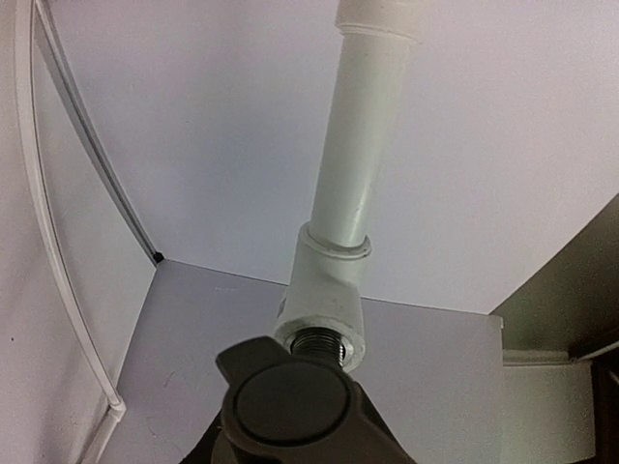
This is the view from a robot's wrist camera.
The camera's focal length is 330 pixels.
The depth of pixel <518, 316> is 1.036m.
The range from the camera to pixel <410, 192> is 0.497m.
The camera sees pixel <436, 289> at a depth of 0.747m.
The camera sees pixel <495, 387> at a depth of 0.702m.
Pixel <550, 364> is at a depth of 1.216m.
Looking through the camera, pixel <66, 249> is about 0.431m away.
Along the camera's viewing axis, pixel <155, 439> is 0.589m out.
